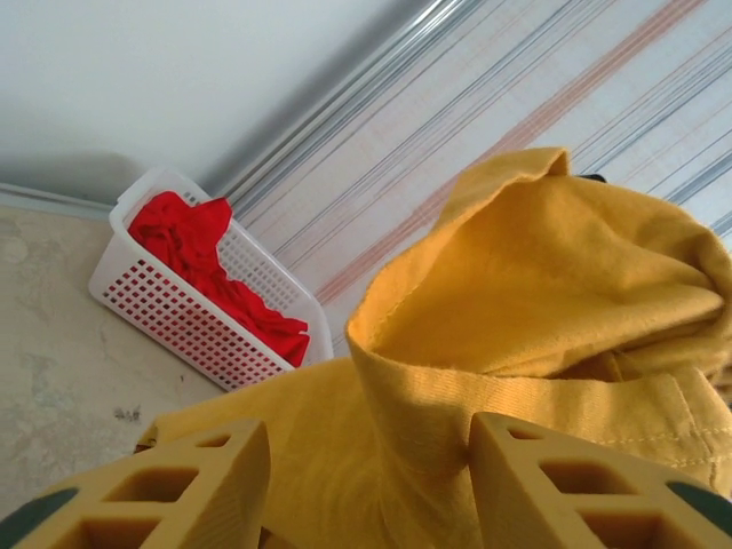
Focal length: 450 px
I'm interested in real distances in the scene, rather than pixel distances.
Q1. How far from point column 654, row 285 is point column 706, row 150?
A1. 71.5 cm

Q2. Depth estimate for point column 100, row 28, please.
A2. 48.3 cm

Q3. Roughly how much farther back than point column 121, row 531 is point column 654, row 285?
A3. 6.6 cm

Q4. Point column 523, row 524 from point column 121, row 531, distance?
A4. 5.7 cm

